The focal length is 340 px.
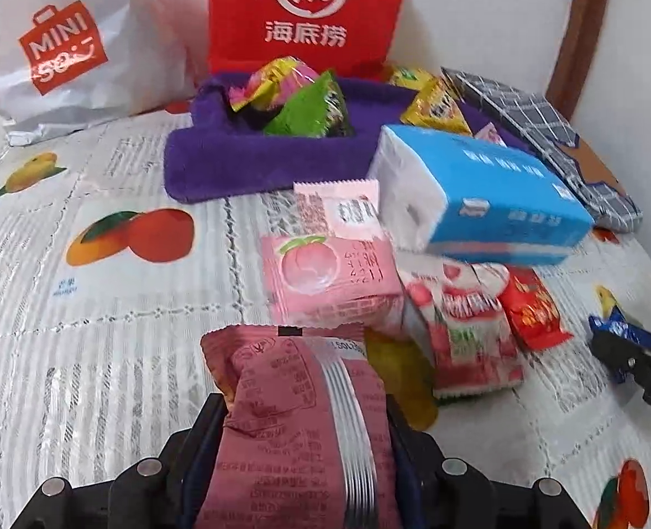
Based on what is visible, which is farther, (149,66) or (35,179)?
(149,66)

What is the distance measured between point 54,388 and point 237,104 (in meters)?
0.262

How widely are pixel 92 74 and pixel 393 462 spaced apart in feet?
1.324

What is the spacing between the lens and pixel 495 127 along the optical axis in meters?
0.366

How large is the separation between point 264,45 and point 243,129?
15.1cm

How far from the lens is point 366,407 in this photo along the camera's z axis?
0.083 m

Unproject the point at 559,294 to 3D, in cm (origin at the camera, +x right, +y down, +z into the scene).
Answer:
(17.8, 1.5, 21.3)

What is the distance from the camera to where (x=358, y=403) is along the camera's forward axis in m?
0.083

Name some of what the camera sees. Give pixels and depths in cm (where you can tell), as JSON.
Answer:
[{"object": "dark red snack packet", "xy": [296, 462], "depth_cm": 6.9}, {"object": "purple towel", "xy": [241, 164], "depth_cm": 20.8}, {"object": "white shopping bag", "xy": [69, 42]}]

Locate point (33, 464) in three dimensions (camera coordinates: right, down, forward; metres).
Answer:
(-0.117, 0.075, 0.080)

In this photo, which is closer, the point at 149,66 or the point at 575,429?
the point at 575,429

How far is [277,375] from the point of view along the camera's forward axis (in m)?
0.086

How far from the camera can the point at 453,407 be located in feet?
0.437

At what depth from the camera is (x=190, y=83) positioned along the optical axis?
1.174 feet

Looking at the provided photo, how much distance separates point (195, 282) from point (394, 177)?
132 mm

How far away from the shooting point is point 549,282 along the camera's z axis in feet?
0.721

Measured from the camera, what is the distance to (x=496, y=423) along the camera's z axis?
130 millimetres

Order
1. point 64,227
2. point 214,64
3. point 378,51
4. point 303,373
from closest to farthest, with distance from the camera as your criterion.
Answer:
point 303,373, point 64,227, point 214,64, point 378,51
